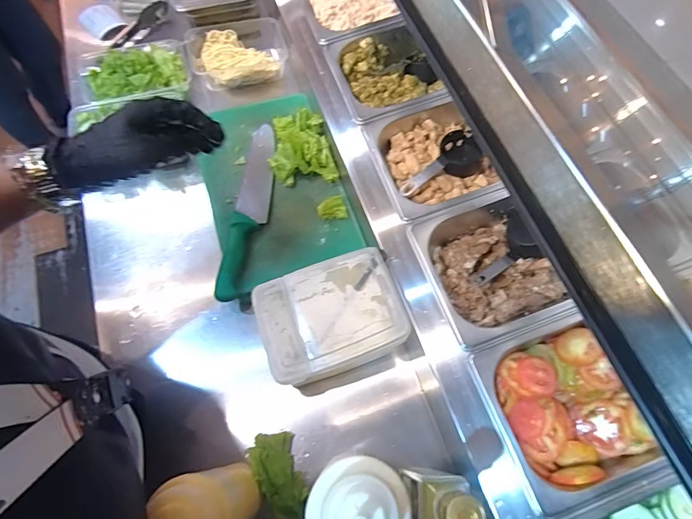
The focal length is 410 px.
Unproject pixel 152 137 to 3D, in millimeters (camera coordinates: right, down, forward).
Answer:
(-182, -116, 398)

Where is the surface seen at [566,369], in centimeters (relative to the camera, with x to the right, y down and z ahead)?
(25.7, 12.7, 47.1)

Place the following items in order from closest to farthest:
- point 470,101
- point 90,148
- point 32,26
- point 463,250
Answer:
point 470,101 → point 90,148 → point 463,250 → point 32,26

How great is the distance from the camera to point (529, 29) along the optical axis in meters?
1.645

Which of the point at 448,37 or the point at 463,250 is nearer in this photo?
the point at 448,37

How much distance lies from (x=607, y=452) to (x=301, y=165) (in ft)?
1.750

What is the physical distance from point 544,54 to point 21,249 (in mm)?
2178

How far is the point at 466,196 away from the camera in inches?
21.06

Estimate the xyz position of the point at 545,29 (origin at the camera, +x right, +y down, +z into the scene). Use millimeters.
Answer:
(822, -947, 1625)

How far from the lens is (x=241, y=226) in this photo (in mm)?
598

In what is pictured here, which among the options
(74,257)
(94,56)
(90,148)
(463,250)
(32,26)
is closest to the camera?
(90,148)

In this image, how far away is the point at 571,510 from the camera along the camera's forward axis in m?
0.408

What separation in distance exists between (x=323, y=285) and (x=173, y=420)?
259 millimetres

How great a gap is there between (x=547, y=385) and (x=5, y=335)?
48.3 cm

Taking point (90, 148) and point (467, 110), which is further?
point (90, 148)

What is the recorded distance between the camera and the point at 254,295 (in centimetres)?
50.2

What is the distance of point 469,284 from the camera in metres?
0.554

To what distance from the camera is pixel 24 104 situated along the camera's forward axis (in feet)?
4.180

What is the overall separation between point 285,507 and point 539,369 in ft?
1.078

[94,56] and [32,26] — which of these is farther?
[32,26]

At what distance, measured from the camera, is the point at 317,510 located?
0.309 meters

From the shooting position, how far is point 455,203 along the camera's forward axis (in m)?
0.534

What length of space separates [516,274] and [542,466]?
234 mm
